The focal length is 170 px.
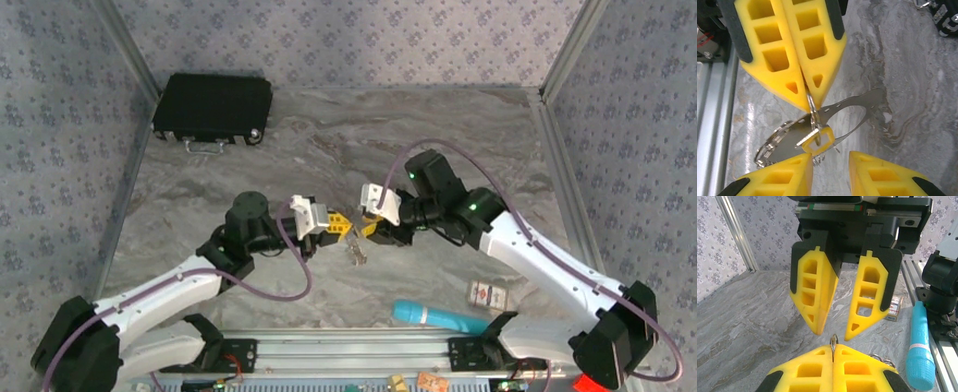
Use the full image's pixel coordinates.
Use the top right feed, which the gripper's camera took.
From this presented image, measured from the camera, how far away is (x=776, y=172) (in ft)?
0.235

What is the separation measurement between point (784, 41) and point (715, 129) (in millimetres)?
291

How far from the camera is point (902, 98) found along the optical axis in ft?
1.133

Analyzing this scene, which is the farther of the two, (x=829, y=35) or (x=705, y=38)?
(x=705, y=38)

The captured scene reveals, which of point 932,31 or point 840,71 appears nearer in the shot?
point 840,71

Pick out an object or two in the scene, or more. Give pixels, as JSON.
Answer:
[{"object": "key", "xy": [817, 139]}, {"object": "keyring", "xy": [812, 111]}]

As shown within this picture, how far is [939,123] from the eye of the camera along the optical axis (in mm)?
328

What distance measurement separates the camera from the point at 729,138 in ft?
0.941

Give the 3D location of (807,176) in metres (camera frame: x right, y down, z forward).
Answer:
(-0.009, 0.037, 0.077)

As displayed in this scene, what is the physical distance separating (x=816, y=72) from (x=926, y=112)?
334 mm

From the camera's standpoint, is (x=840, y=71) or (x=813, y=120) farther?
(x=840, y=71)

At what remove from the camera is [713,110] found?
305mm

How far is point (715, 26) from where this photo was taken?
1.123 ft

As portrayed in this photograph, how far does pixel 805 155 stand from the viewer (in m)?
0.087

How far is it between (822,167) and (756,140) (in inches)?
4.83

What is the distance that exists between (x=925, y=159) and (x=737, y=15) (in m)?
0.347

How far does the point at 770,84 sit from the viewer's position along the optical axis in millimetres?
77

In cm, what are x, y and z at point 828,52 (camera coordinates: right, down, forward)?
(0.1, -2.2, 8.0)
